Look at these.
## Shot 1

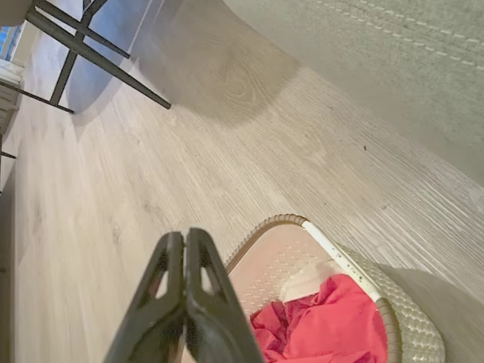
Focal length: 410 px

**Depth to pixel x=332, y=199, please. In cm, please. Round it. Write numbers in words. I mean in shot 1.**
Sixty-two centimetres.

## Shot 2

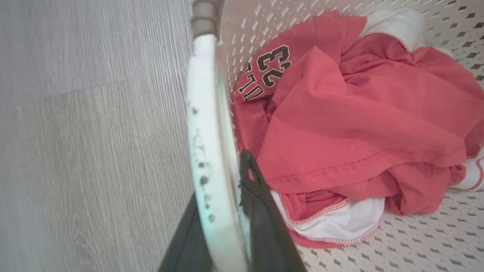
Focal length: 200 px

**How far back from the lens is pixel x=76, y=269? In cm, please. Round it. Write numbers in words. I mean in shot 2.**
Twenty-eight centimetres.

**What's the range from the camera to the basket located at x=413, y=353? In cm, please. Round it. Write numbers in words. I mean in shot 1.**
Thirty-seven centimetres.

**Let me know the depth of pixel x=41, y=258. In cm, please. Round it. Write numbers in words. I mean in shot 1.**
One hundred sixty-two centimetres.

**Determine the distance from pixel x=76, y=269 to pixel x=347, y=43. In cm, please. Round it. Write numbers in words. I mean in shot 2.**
Forty-six centimetres.

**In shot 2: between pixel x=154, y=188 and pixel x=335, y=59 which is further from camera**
Pixel x=154, y=188.

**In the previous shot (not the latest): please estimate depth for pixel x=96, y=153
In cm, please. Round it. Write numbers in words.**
One hundred forty-four centimetres.

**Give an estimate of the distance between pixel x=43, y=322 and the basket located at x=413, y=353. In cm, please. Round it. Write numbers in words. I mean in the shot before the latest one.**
One hundred thirty-eight centimetres.

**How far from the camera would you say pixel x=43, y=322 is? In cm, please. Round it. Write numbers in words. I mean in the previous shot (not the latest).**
One hundred forty centimetres.

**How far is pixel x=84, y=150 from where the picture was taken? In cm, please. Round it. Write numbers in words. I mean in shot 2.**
Twenty-nine centimetres.

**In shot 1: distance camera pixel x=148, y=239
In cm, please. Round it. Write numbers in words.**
Ninety-nine centimetres.

